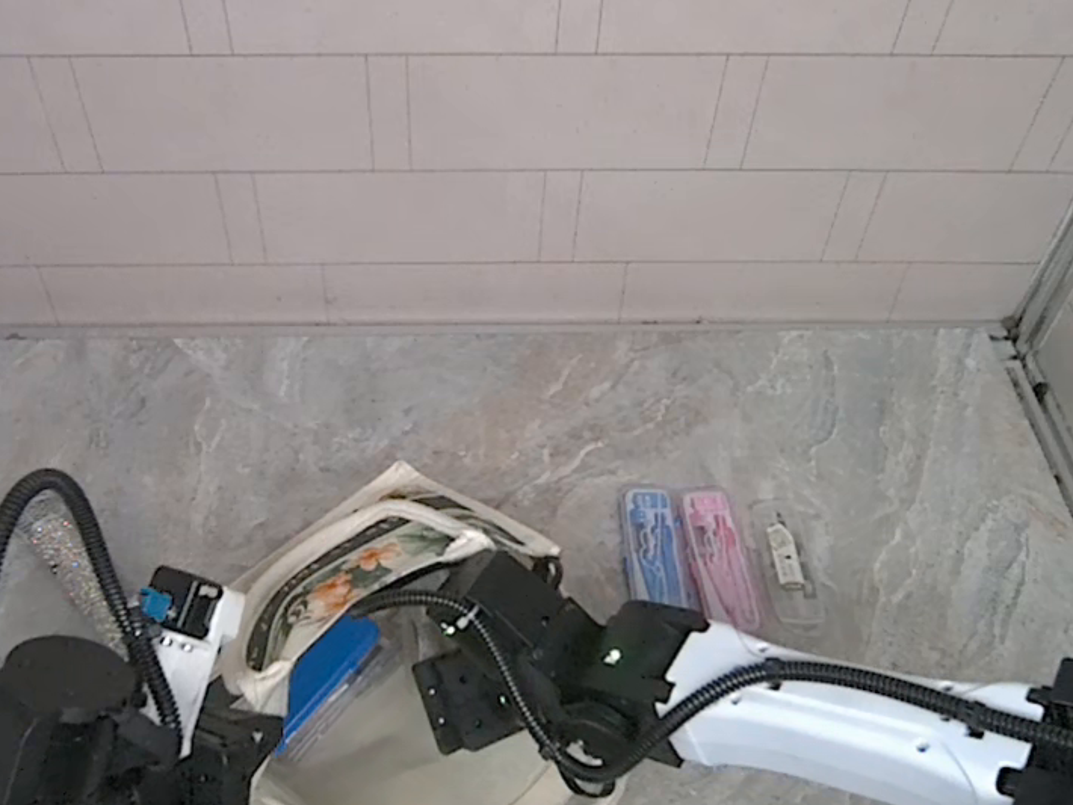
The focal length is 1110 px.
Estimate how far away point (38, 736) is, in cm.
45.7
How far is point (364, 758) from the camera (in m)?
0.853
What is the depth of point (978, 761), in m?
0.475
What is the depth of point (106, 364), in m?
1.176
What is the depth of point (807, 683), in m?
0.539
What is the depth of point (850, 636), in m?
0.973
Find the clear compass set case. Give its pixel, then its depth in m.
(788, 561), 1.009 m
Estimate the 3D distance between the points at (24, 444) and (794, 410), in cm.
77.8
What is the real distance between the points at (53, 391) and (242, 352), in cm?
19.7
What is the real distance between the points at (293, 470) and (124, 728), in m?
0.618
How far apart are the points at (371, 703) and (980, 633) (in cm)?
53.4
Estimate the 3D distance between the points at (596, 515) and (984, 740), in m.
0.588
